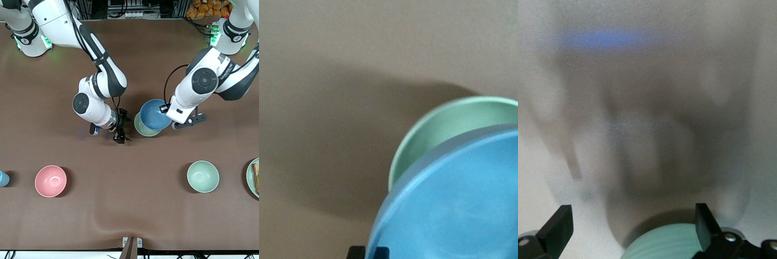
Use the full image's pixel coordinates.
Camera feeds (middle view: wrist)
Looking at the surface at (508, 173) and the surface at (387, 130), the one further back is the surface at (387, 130).
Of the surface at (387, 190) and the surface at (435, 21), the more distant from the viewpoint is the surface at (387, 190).
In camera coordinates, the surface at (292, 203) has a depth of 31.6 cm.
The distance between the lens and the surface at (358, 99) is 28.7 cm.
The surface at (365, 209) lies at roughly 31.9 cm from the camera.
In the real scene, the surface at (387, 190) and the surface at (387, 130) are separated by 5.8 cm, point to point.
